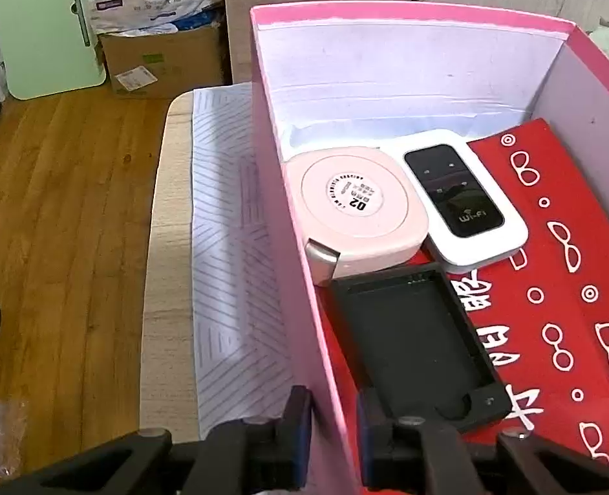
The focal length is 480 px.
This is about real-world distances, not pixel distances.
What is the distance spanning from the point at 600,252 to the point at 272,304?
0.19 m

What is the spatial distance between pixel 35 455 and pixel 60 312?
1.100 feet

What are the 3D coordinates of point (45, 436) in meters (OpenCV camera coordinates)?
(-0.557, 0.387, 0.863)

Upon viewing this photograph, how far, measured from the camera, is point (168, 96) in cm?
140.0

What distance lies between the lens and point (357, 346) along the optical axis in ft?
0.69

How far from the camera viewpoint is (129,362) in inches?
37.79

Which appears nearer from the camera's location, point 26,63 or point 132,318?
point 132,318

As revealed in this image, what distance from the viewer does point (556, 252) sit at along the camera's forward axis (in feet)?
0.84

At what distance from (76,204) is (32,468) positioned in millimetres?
684

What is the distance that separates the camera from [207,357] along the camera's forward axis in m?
0.23

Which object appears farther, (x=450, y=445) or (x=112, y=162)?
(x=112, y=162)

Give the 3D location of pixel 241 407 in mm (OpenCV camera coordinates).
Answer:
(-30, 75, 219)

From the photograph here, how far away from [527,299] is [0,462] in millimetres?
1035

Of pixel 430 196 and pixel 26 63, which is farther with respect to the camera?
pixel 26 63

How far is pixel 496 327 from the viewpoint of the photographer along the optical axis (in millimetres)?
234

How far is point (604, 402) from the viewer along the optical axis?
20.8cm

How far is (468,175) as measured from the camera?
281 mm
